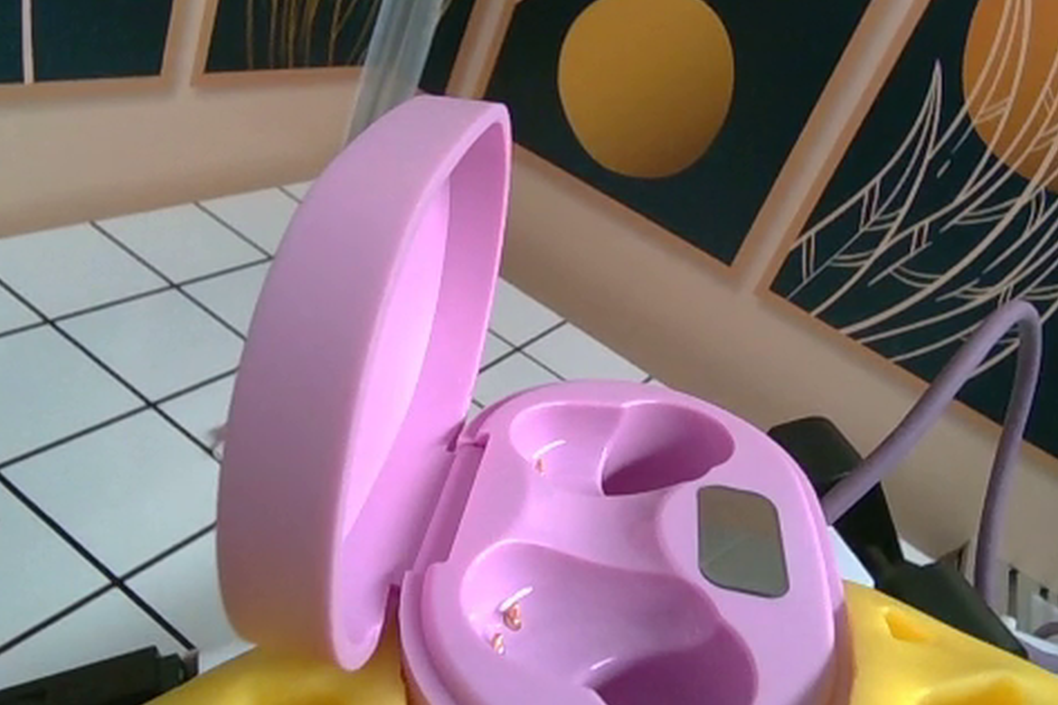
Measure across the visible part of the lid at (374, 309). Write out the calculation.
Real size ≈ 4.8 cm
Edges: (287, 645), (429, 99)
Size in the image = √((429 - 287)² + (645 - 99)²) = 564 px
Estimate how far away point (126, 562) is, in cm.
45.5
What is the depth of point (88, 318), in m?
0.60
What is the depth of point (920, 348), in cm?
79.0
